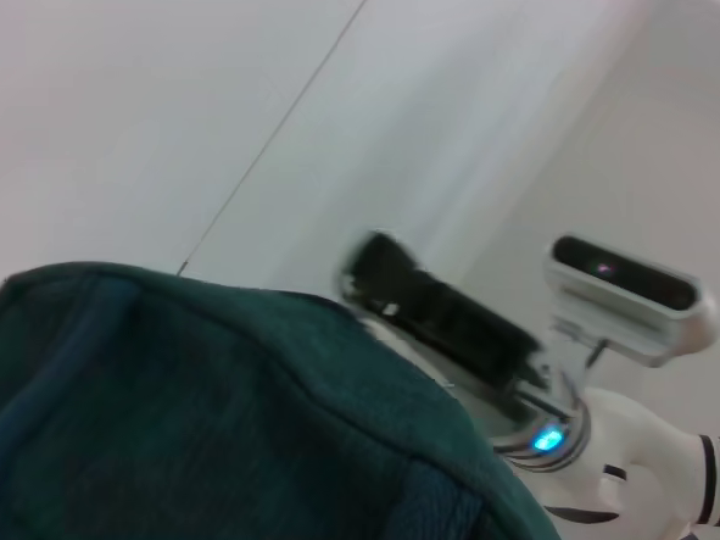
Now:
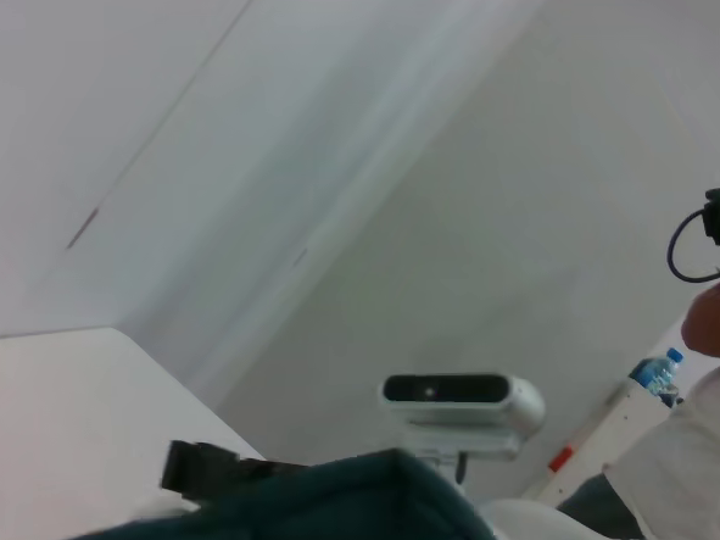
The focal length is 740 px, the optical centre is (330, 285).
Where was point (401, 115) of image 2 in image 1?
[455, 206]
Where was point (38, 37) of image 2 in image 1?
[153, 83]
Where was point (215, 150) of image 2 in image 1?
[289, 213]
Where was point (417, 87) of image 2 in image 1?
[467, 178]
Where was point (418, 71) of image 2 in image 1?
[466, 162]
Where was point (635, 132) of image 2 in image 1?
[687, 218]
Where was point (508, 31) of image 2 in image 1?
[549, 134]
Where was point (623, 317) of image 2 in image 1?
[704, 400]
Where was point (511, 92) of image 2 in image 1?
[559, 191]
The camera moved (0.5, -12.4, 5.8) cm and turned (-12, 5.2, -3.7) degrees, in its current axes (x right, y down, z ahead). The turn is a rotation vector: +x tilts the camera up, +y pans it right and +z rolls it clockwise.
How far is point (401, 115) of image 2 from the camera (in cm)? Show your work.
In image 1: (455, 206)
Lens distortion: small
Corrected for the turn = (455, 206) rotated by (12, -5.2, 3.7) degrees = (401, 52)
Shift in y = 52 - 115 = -63 px
Pixels from centre = 52 - 285 = -233 px
Depth = (focal length * move down - pixels from centre * move ahead) / shift = (740 * (-12.4) - (-233) * 5.8) / (-63) = (-9176 - (-1351.4)) / (-63) = -7824.6 / (-63) = 124.2 cm
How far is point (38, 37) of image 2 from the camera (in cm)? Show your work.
In image 1: (153, 83)
Lens distortion: small
Corrected for the turn = (153, 83) rotated by (12, -5.2, 3.7) degrees = (81, -120)
Shift in y = -120 - 37 = -157 px
Pixels from centre = -120 - 285 = -405 px
Depth = (focal length * move down - pixels from centre * move ahead) / shift = (740 * (-12.4) - (-405) * 5.8) / (-157) = (-9176 - (-2349)) / (-157) = -6827 / (-157) = 43.5 cm
